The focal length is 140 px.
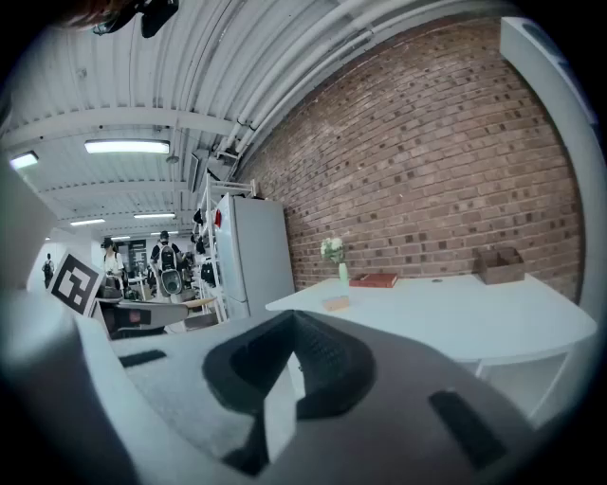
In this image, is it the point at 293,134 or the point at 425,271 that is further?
the point at 293,134

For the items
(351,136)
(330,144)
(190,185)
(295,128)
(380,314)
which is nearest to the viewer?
(380,314)

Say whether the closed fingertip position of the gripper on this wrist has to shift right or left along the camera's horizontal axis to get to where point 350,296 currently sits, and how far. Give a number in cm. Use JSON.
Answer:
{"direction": "right", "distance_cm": 26.4}

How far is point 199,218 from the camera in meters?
1.776

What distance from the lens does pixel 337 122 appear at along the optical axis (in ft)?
2.980

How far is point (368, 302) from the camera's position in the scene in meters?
0.551

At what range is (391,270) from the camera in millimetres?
769

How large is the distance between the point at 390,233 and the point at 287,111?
1650 millimetres

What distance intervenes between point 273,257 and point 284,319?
3.737 feet

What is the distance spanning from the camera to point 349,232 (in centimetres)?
96.1

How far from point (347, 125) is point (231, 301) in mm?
1695

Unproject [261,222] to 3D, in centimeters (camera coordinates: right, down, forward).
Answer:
(-30.9, -16.9, 118.1)

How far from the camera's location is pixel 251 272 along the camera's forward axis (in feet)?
3.479

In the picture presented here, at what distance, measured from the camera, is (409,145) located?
0.607 m

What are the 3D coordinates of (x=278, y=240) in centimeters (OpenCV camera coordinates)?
(-17.7, -1.8, 128.0)

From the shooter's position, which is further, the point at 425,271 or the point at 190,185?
the point at 190,185

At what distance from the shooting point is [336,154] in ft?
3.157

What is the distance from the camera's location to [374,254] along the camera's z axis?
0.845 metres

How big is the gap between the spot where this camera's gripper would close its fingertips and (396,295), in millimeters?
651

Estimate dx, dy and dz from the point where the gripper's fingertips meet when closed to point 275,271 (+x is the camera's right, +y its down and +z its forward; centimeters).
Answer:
(-18.7, 20.0, 110.5)

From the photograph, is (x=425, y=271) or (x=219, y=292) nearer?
(x=425, y=271)

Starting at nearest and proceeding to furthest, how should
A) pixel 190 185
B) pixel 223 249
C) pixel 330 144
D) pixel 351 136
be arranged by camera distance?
1. pixel 351 136
2. pixel 330 144
3. pixel 223 249
4. pixel 190 185

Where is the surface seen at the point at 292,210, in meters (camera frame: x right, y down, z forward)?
(-0.052, -0.305, 1.367)

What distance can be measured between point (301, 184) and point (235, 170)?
1.777 meters

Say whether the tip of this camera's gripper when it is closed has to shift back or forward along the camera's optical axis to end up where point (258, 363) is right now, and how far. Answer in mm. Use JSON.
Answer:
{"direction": "back", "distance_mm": 37}

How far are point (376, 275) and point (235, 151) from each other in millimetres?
2261

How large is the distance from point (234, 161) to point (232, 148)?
233 mm
